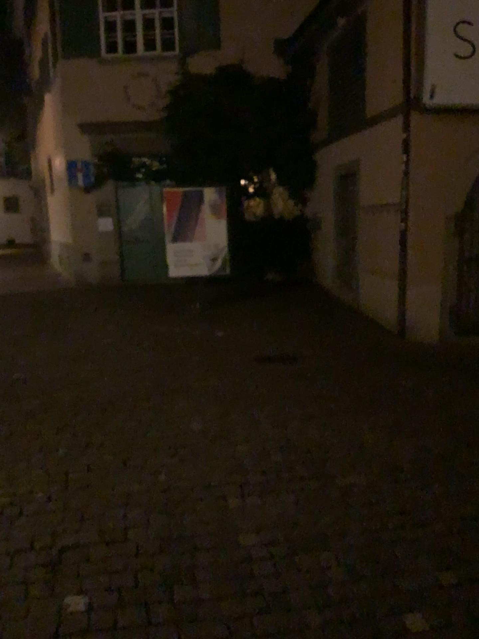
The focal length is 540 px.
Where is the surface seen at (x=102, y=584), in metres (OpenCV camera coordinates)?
(-0.56, 1.12, 2.22)

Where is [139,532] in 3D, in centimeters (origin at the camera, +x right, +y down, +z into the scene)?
(-47, 105, 260)

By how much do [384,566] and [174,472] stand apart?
132 centimetres

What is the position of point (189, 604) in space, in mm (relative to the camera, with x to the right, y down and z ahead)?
(-193, 1154, 2137)

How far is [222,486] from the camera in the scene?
3066 mm

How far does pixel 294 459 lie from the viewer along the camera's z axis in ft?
11.3

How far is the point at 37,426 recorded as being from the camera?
3.87 meters

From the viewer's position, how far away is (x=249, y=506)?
2865 mm

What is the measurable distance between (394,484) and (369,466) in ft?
0.78

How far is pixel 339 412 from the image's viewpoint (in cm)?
431

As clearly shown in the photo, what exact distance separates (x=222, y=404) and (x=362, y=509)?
176 centimetres

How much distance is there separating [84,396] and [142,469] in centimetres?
147

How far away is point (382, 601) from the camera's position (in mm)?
2195

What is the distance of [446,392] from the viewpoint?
4.82m

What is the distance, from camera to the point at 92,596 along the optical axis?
2148 mm

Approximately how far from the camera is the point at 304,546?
2.54m

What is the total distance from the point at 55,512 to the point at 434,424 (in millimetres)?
2755
